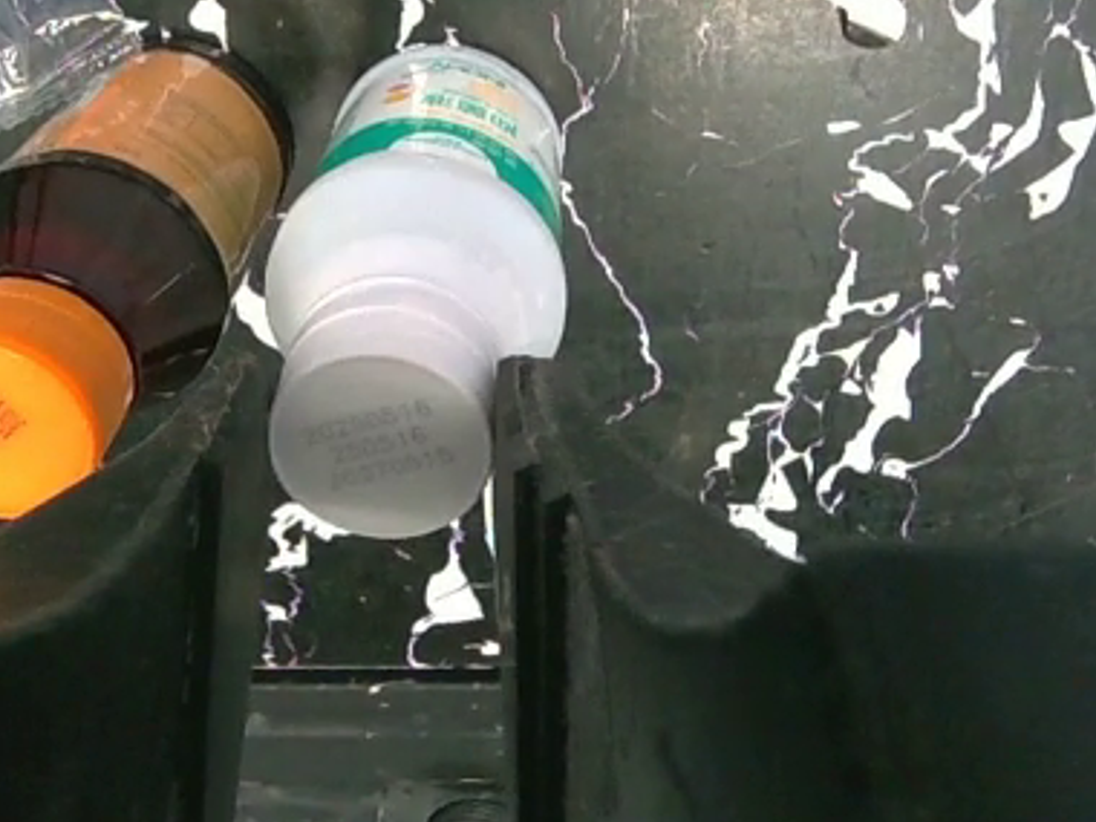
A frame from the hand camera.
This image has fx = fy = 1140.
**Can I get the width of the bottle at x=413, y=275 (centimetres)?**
Roughly 4 cm.

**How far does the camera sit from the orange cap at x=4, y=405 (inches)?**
Maybe 6 in.

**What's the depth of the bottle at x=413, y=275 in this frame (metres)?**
It's roughly 0.15 m from the lens.

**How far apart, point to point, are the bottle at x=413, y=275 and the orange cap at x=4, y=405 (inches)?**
About 2 in.

